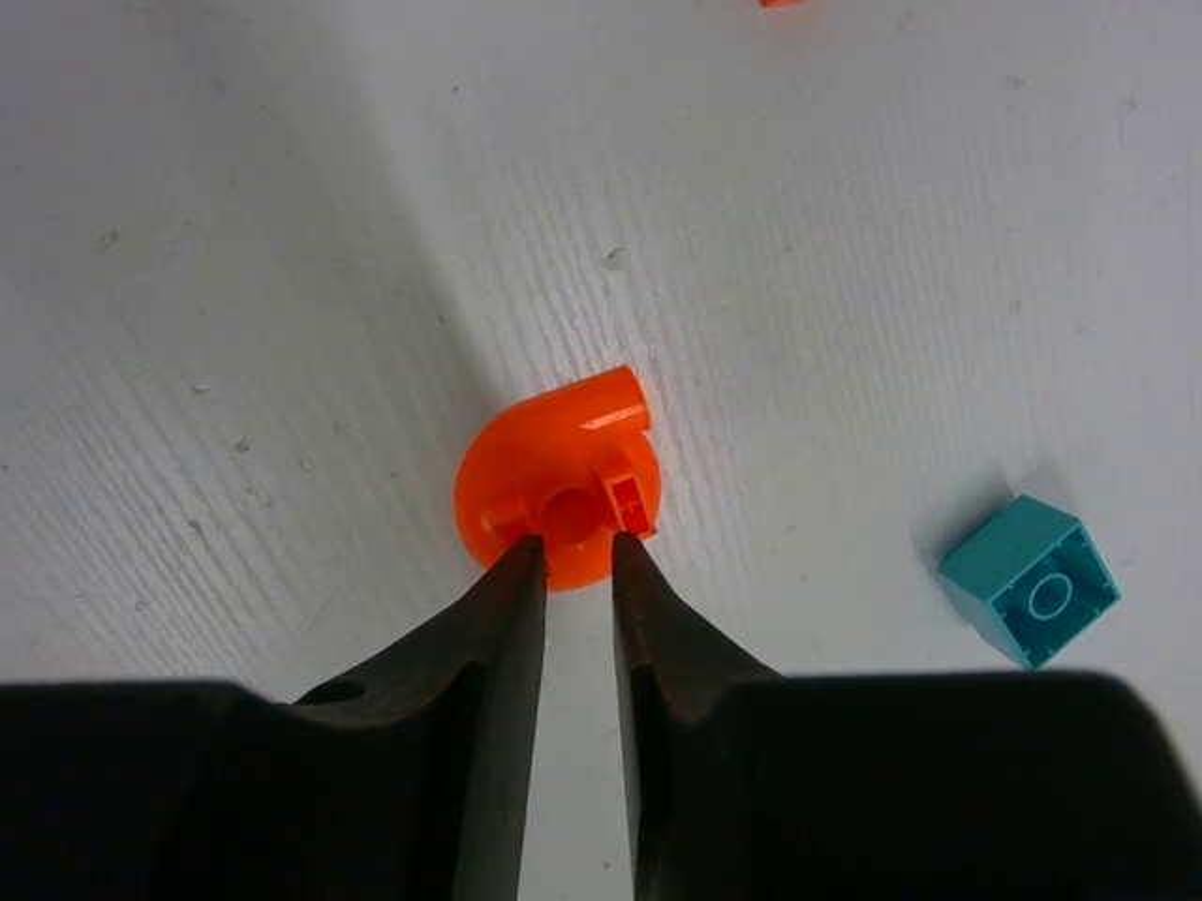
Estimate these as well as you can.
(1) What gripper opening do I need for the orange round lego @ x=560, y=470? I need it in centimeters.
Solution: About 4.5 cm, judging by the image.
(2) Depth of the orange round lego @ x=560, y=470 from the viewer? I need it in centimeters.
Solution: It's 15.6 cm away.
